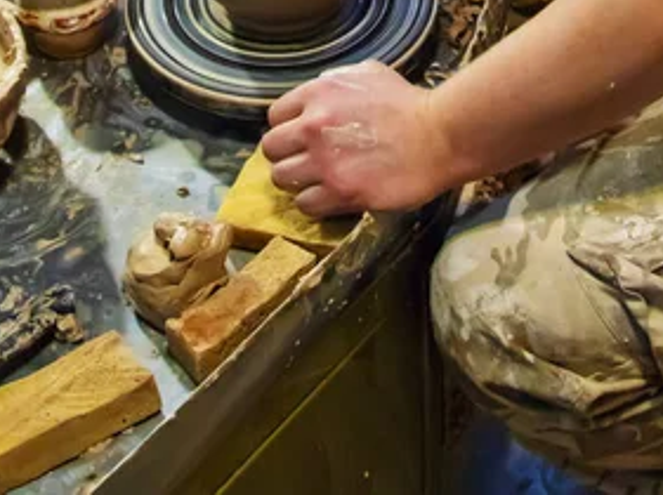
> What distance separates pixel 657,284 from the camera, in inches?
~58.7 in
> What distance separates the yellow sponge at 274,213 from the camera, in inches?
~60.4 in
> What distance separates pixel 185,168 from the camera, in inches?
~63.4 in
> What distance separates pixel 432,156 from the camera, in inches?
~58.7 in
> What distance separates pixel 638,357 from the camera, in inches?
~59.7 in
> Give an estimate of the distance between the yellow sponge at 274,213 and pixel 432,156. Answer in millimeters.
~128 mm
